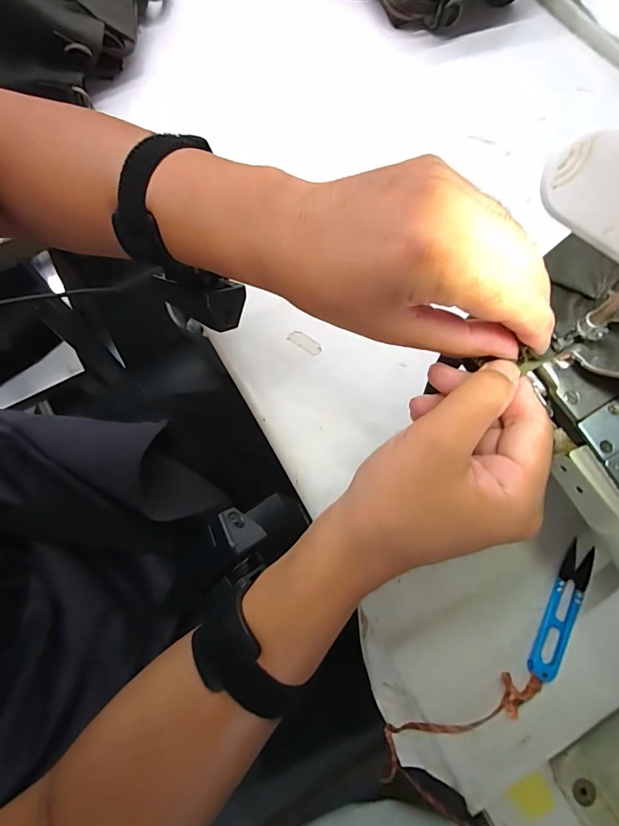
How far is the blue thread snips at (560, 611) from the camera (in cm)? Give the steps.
Endpoints: (592, 547), (544, 684)
Real span ≈ 10.5 cm
Span in pixels = √((592 − 544)² + (684 − 547)²) = 145 px
Focal length ≈ 410 px
Depth = focal length × real span / span in pixels = 410 × 10.5 / 145 = 29.7 cm
